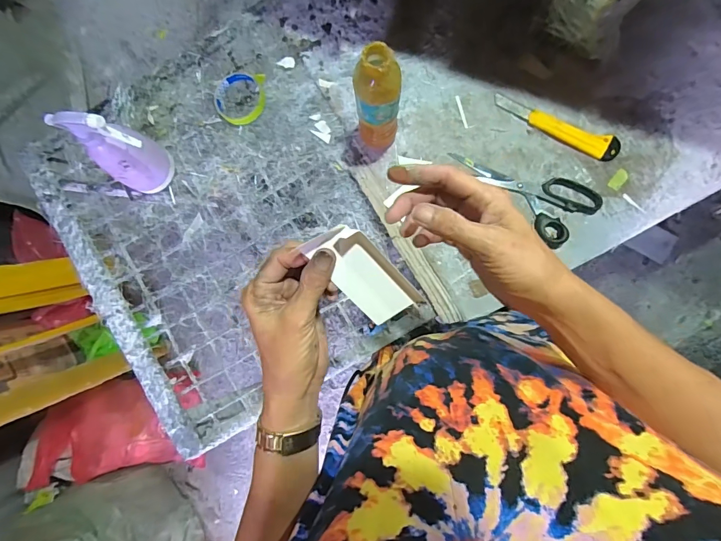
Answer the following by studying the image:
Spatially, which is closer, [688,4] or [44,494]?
[688,4]

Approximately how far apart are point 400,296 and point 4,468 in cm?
166.5

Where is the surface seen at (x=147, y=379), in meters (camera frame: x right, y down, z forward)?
(-0.351, 0.181, 0.658)

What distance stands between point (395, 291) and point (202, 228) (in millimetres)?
470

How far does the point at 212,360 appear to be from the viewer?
677 mm

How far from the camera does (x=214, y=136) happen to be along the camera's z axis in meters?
0.682

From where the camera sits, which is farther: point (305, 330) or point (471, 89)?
point (471, 89)

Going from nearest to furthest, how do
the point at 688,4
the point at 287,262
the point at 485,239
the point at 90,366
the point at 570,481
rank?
the point at 570,481 → the point at 485,239 → the point at 287,262 → the point at 688,4 → the point at 90,366

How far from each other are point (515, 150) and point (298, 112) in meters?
0.363

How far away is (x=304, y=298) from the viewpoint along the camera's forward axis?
30.4cm

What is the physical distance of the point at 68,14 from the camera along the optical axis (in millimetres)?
1556

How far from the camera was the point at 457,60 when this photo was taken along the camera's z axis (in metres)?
0.641

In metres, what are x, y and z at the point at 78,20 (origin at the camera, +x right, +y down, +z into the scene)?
(-1.101, -0.977, 1.554)

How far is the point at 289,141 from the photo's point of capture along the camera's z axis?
2.217 ft

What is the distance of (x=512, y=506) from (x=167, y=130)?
2.379 feet

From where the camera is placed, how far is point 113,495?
1.288 m

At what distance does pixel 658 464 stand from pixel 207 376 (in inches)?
24.59

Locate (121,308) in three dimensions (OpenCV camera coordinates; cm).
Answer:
(-40.1, 6.4, 66.9)

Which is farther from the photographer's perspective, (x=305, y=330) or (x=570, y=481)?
(x=305, y=330)

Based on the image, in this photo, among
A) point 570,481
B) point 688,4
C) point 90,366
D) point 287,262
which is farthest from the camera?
point 90,366

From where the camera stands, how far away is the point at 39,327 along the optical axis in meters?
1.398

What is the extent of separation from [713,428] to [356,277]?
0.919 ft

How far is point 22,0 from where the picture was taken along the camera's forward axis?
1.526 metres
